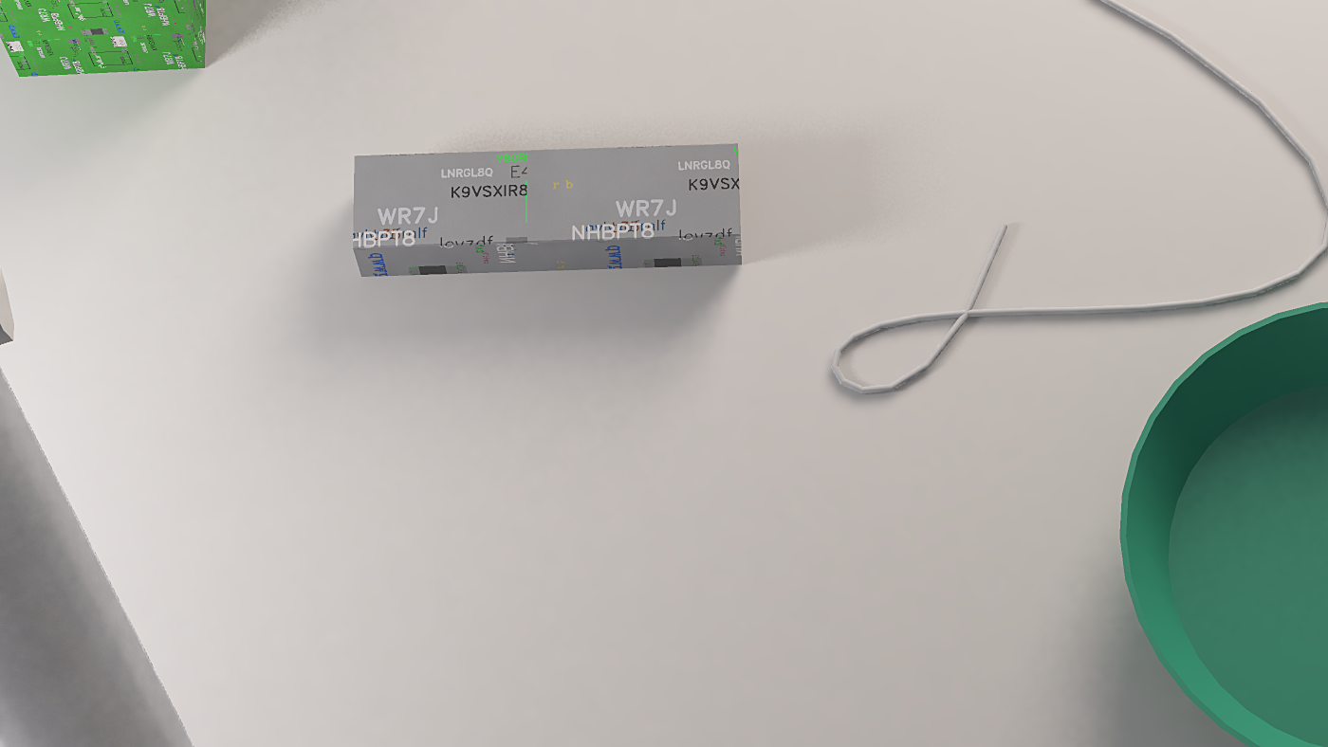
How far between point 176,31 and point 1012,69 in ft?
1.39

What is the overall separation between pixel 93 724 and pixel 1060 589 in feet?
1.99

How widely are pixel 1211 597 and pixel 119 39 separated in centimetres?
60.8

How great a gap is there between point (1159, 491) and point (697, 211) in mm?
261

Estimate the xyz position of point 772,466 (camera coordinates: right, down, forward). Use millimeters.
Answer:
(53, 45, 1598)

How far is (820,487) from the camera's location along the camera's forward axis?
1.59 metres

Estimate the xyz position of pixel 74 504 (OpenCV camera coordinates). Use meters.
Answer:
(-0.288, 0.064, 1.604)

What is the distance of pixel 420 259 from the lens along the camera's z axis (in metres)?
1.62

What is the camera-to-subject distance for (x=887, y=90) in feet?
5.48

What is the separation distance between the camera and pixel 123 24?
5.378 feet

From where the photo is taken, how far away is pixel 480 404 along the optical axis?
161.5 cm

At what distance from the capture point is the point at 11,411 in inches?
38.26

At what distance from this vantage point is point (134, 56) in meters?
1.67

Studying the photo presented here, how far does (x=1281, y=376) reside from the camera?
159.1cm

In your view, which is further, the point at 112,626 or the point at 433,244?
the point at 433,244

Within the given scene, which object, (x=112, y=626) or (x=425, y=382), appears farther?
(x=425, y=382)

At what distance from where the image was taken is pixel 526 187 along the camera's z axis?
1.62m

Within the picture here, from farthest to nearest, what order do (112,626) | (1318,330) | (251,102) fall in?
1. (251,102)
2. (1318,330)
3. (112,626)

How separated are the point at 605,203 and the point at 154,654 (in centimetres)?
30.9

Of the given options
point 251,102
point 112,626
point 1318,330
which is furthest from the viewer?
point 251,102

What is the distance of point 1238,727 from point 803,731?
0.20 m

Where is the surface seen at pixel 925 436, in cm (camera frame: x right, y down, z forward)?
(12.7, 3.1, 160.1)
